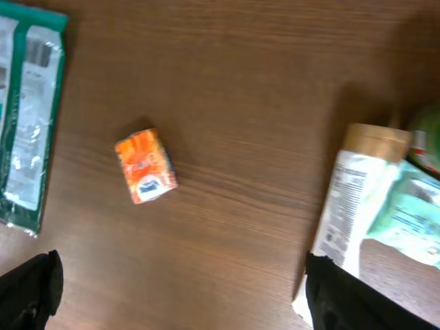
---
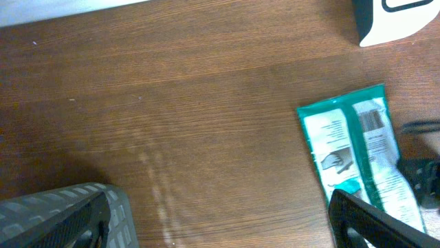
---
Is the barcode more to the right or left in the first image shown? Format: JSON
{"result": "left"}
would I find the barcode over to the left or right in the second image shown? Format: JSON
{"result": "right"}
